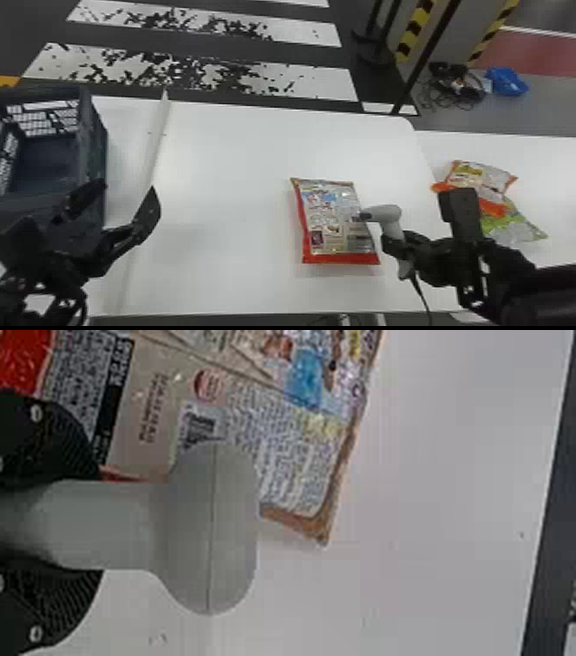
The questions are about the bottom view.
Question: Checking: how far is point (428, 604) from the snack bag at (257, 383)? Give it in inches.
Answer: 10 inches

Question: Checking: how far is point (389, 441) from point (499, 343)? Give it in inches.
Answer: 7 inches

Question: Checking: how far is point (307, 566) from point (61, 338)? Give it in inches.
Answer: 8 inches

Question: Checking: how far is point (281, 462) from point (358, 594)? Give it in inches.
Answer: 6 inches

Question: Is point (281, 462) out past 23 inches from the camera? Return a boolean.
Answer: false

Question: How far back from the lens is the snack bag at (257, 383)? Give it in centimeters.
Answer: 28 centimeters

